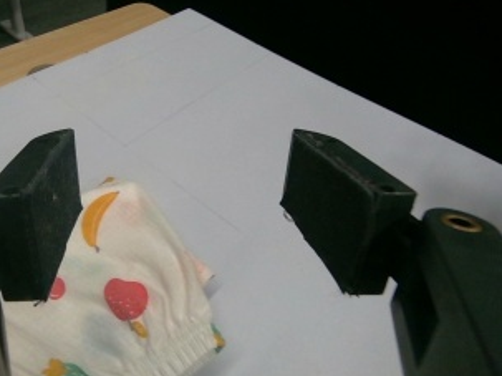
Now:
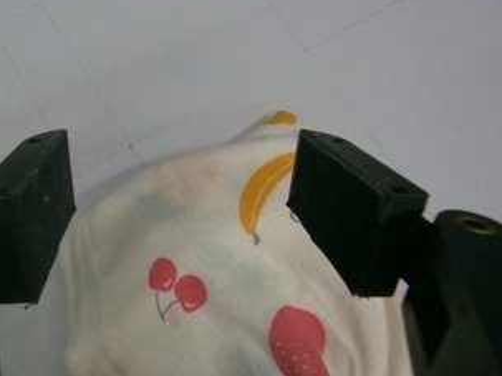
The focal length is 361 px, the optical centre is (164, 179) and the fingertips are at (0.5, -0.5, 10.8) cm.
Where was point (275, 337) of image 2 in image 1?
[108, 294]
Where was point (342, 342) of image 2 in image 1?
[157, 291]
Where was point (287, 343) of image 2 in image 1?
[115, 295]
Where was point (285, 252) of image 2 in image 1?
[118, 252]
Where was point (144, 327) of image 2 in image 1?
[26, 313]
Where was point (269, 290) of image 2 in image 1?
[106, 274]
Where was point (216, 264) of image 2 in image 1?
[69, 267]
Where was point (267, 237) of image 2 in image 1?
[104, 246]
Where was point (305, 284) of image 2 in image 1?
[131, 266]
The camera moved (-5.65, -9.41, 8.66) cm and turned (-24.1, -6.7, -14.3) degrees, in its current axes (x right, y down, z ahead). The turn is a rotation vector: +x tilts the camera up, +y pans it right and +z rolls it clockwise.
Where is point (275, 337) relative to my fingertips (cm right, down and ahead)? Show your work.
Match in image 1: (108, 294)
Lens distortion: small
Without the rotation = (108, 294) rotated by (24.1, 6.7, 14.3) degrees = (145, 128)
Shift in y = 128 − 337 = -209 px
Pixels from centre = 128 − 179 = -51 px
Depth = (focal length × move down − pixels from centre × move ahead) ÷ shift = (361 × (-9.41) − (-51) × 8.66) ÷ (-209) = (-3397.01 − (-441.66)) ÷ (-209) = -2955.35 ÷ (-209) = 14.1 cm
Right of the camera = (x − centre x) × depth ÷ focal length = (275 − 164) × 14.1 ÷ 361 = 4.3 cm
Down from the camera = (y − centre y) × depth ÷ focal length = (337 − 179) × 14.1 ÷ 361 = 6.2 cm
From the fingertips = (right, down, depth) − fingertips = (4.3, 6.2, 14.1) − (0.5, -0.5, 10.8) = (3.8, 6.7, 3.3) cm
If I closed now, would that point be between the fingertips? no
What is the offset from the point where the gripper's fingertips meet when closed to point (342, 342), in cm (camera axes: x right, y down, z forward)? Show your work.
Match in image 1: (157, 291)
Lens distortion: small
Without the rotation = (157, 291) rotated by (24.1, 6.7, 14.3) degrees = (191, 137)
Shift in y = 137 − 342 = -205 px
Pixels from centre = 137 − 179 = -42 px
Depth = (focal length × move down − pixels from centre × move ahead) ÷ shift = (361 × (-9.41) − (-42) × 8.66) ÷ (-205) = (-3397.01 − (-363.72)) ÷ (-205) = -3033.29 ÷ (-205) = 14.8 cm
Right of the camera = (x − centre x) × depth ÷ focal length = (342 − 164) × 14.8 ÷ 361 = 7.3 cm
Down from the camera = (y − centre y) × depth ÷ focal length = (342 − 179) × 14.8 ÷ 361 = 6.7 cm
From the fingertips = (right, down, depth) − fingertips = (7.3, 6.7, 14.8) − (0.5, -0.5, 10.8) = (6.8, 7.2, 4.0) cm
If I closed now, would that point be between the fingertips? no
